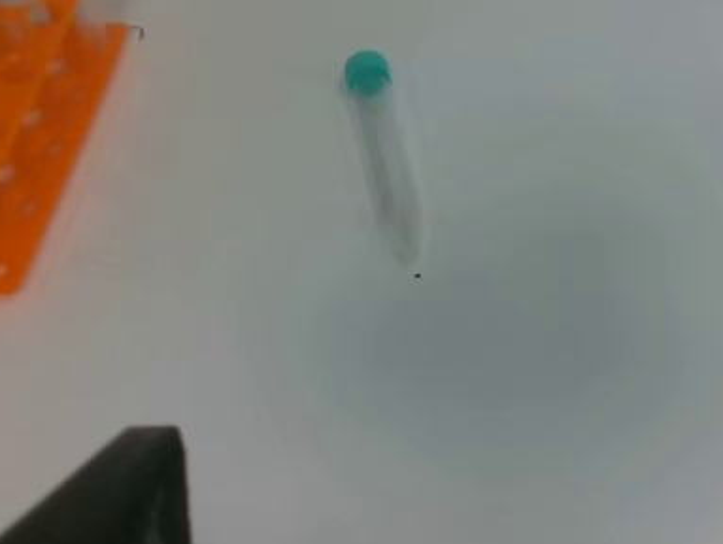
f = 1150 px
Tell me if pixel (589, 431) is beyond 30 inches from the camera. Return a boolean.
False
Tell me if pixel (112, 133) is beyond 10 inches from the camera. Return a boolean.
True
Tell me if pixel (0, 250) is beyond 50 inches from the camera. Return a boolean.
False
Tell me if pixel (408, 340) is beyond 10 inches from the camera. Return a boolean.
True
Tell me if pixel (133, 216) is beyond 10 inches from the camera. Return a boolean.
True
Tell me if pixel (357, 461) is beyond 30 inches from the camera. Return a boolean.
False
